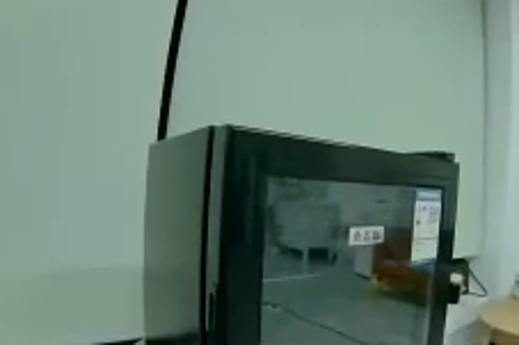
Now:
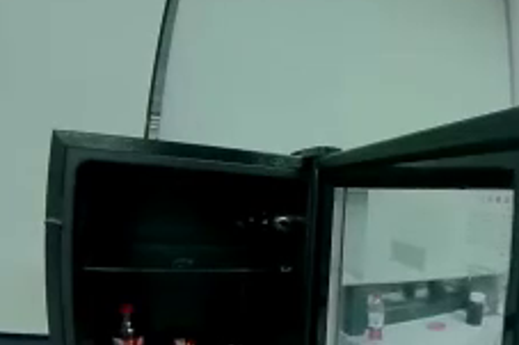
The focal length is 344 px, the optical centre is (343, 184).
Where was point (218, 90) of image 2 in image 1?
[235, 79]
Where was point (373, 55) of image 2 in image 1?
[376, 52]
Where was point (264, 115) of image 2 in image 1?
[278, 107]
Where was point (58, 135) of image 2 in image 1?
[217, 139]
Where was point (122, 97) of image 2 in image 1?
[135, 82]
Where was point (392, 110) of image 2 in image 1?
[390, 107]
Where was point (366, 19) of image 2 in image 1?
[370, 16]
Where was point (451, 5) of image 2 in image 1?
[439, 7]
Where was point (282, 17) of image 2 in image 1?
[296, 7]
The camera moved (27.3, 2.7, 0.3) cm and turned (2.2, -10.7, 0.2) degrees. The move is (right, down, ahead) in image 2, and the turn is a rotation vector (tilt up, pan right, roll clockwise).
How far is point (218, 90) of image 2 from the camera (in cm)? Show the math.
In image 1: (235, 79)
Lens distortion: too large to triangulate
Depth ≈ 108.7 cm
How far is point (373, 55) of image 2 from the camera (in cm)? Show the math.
In image 1: (376, 52)
Lens distortion: too large to triangulate
Depth ≈ 137.4 cm
